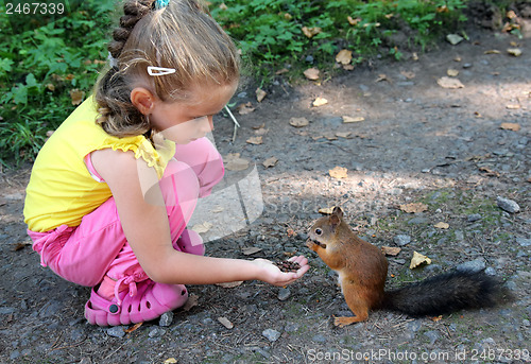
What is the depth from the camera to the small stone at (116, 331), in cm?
175.3
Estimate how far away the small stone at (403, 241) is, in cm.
211.5
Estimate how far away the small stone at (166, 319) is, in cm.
176.3
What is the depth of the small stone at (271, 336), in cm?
168.6
